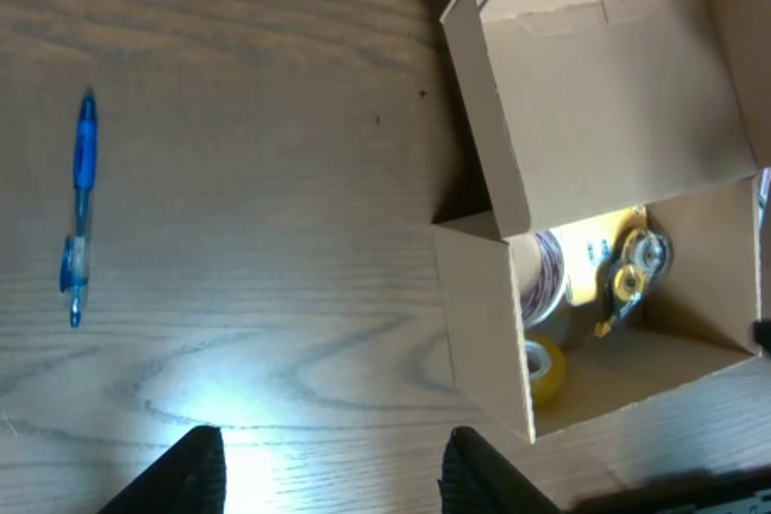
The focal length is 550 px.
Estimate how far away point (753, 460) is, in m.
0.552
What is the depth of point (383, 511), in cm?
44.4
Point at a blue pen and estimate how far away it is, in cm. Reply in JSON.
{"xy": [75, 257], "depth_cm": 34.3}
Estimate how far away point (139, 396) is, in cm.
37.4
